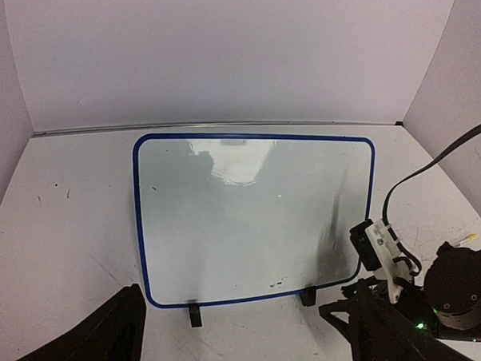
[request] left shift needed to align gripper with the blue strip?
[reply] Yes.
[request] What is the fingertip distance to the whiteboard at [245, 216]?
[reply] 8.3 in.
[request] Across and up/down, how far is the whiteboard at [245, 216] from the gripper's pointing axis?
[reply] Left: 0.2 in, down: 3.8 in.
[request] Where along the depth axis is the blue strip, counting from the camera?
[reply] 10.5 in.
